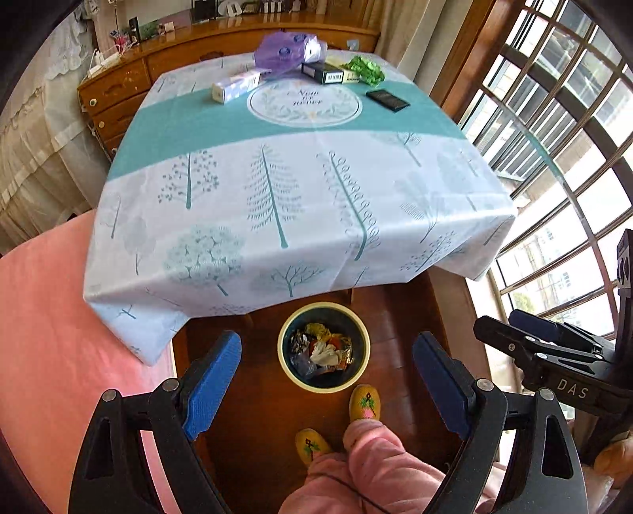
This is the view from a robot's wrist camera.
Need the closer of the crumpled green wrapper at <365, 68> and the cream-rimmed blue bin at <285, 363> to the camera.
I'd say the crumpled green wrapper.

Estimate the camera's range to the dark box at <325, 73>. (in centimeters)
Close to 36.3 centimeters.

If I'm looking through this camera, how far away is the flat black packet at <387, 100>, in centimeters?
About 38.1 centimeters from the camera.

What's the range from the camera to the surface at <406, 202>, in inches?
11.3 inches.

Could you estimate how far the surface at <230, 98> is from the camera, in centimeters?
It's about 33.5 centimeters away.

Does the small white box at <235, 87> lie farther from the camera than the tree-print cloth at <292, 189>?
Yes

